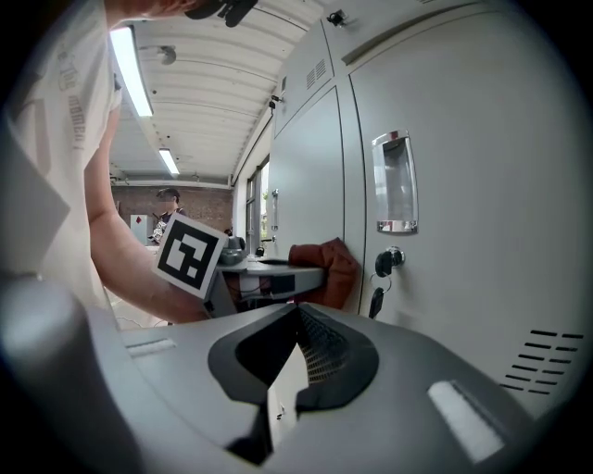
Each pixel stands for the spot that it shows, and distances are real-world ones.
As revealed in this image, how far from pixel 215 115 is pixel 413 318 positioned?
109.17 inches

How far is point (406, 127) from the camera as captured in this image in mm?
100

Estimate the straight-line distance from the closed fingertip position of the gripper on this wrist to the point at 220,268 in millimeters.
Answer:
70

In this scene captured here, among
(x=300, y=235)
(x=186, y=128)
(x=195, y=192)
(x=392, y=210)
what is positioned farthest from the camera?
(x=195, y=192)

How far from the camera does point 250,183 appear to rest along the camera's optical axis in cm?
363.6

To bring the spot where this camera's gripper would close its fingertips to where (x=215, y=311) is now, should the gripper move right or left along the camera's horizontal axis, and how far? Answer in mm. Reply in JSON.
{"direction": "left", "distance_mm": 74}

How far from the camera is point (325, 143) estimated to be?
0.201 metres

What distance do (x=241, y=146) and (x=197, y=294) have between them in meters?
3.276

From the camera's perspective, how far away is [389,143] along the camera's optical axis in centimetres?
11.8

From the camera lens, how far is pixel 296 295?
0.556 feet

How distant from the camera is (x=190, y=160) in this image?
8.742 ft

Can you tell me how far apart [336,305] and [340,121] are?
0.837ft

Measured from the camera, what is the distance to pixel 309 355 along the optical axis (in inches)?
3.48

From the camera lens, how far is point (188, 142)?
202.9 cm

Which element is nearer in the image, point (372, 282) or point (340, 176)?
point (372, 282)

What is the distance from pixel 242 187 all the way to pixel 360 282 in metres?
4.045

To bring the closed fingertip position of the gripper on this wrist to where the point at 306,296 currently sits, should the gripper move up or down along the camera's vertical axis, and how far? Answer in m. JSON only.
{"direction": "down", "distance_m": 0.023}

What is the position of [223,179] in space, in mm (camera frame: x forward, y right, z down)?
(3851, -2312, -1746)

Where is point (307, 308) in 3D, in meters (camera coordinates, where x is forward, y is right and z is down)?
(0.096, 0.006, 0.054)

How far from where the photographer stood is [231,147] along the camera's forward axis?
2502 millimetres

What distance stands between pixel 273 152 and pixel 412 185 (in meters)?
0.389

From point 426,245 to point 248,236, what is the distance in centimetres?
380.1

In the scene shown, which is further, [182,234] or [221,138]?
[221,138]

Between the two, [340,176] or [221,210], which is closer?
[340,176]

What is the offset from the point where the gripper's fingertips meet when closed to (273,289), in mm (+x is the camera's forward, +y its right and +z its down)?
(36, -20, 4)

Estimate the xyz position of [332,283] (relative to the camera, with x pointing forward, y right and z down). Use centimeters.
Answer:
(15.7, 3.9, 5.6)

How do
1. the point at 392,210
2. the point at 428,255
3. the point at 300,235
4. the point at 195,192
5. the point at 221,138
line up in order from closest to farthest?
the point at 428,255 < the point at 392,210 < the point at 300,235 < the point at 221,138 < the point at 195,192
